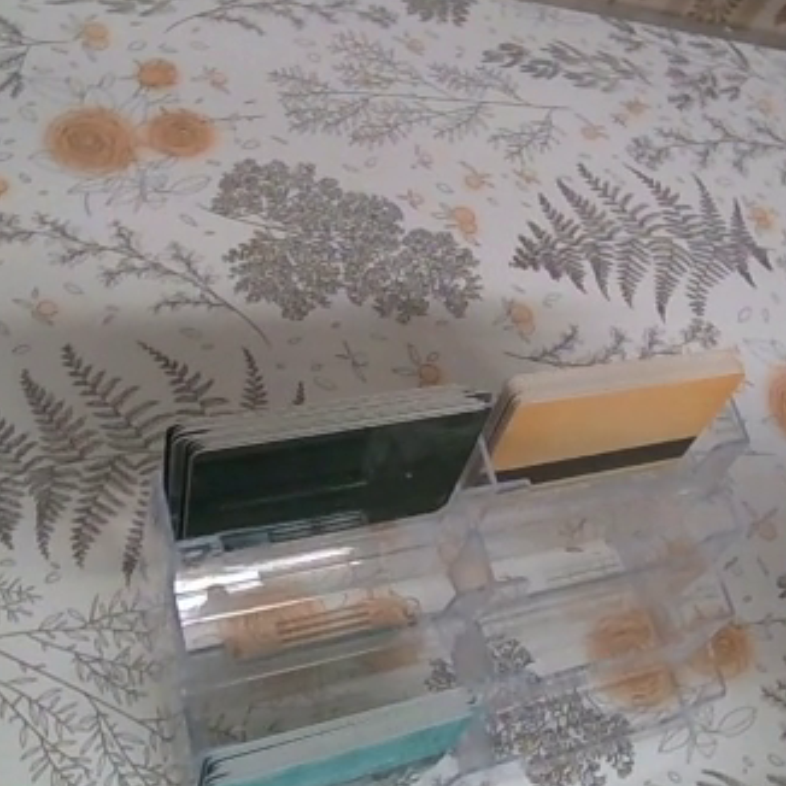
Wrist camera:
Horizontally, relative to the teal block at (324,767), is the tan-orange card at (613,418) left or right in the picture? right
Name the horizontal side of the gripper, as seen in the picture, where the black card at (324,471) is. left
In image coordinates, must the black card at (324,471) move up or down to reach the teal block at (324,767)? down
